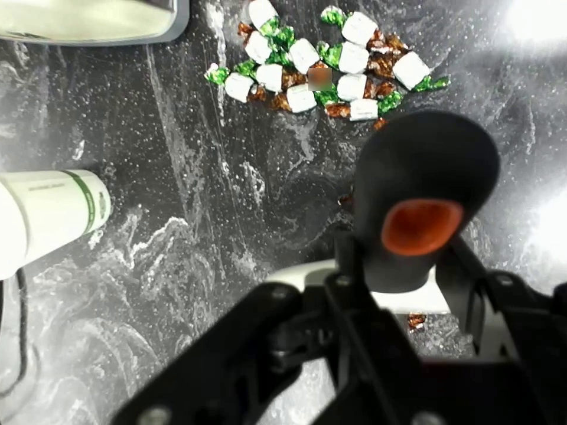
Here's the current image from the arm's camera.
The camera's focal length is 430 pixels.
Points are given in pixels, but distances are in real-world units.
Give an estimate of the distance between pixel 147,202 and pixel 74,183. A rough figure will do.
Answer:
They're about 66 mm apart.
Length of the straight line joining pixel 478,173 and pixel 95,261? A rough figure will do.
Answer:
Somewhere around 457 mm.
Is pixel 236,272 set back farther from the camera than pixel 478,173? Reply YES or NO.
Answer:
YES.
Give the 3D distance separating pixel 296,77 and pixel 12,225. A rough figure will do.
Answer:
252 mm
Quick one: depth of pixel 296,77? A rough figure will do.
Answer:
Roughly 354 mm from the viewpoint.
Looking at this photo, is pixel 12,225 or pixel 74,183 farther from where the picture was taken?
Answer:
Pixel 74,183.
